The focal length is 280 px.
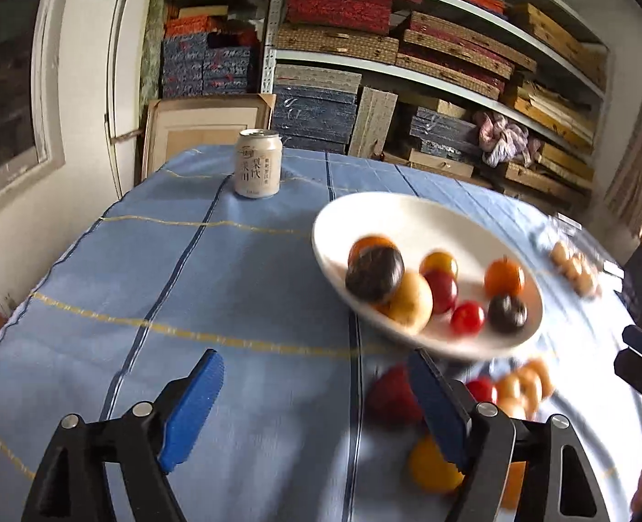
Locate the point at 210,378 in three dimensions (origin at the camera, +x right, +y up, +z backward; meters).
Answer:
(-0.042, -0.045, -0.095)

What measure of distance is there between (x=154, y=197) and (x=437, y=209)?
0.402 meters

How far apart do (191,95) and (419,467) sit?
1605 millimetres

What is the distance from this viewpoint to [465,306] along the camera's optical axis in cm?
20.1

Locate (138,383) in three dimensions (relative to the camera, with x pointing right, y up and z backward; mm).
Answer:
(-123, -81, -147)

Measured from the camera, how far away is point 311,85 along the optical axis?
3.674 ft

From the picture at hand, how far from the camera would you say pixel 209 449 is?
12.5cm

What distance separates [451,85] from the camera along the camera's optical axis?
1.019 metres

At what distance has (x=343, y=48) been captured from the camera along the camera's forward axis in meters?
0.970

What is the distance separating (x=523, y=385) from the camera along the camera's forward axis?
15.1 cm

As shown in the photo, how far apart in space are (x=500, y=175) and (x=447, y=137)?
32.4 centimetres

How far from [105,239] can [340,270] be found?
27.6 centimetres

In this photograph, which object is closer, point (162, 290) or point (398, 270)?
point (398, 270)

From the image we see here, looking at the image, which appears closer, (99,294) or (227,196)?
(99,294)

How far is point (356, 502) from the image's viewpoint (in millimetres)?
111

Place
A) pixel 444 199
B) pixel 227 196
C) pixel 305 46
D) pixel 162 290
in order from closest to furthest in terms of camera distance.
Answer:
pixel 162 290
pixel 227 196
pixel 444 199
pixel 305 46

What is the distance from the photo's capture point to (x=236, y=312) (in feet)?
0.700
